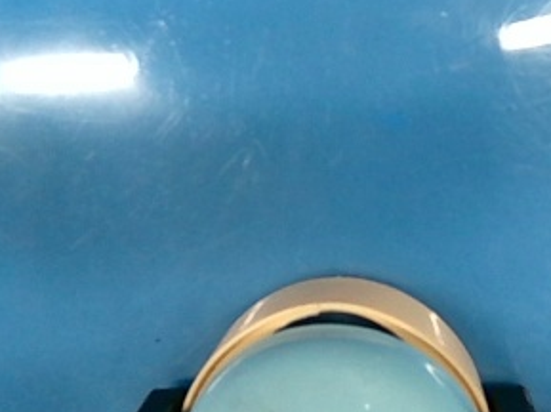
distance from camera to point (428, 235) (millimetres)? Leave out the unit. 148
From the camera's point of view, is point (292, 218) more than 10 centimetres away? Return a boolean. true
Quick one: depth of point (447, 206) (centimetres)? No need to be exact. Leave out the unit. 15
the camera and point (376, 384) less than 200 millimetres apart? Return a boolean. true
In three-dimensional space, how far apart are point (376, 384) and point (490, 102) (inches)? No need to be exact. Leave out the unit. 2
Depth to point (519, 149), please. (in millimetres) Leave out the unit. 142
